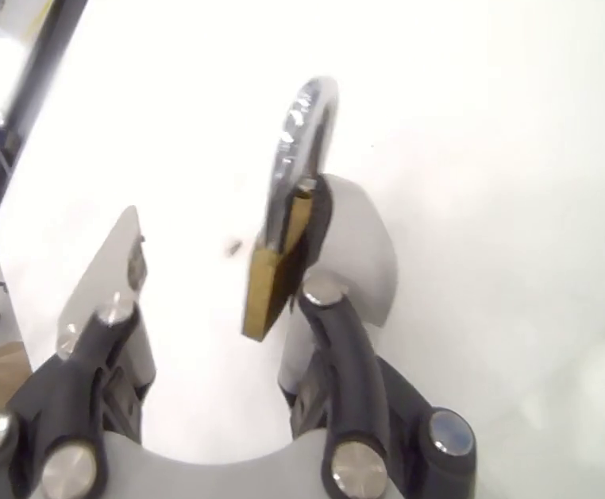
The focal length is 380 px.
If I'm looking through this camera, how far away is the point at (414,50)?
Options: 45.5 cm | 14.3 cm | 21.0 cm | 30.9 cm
14.3 cm
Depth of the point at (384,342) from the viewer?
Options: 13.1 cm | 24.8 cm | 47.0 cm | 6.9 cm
13.1 cm
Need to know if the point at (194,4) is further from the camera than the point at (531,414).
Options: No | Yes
Yes
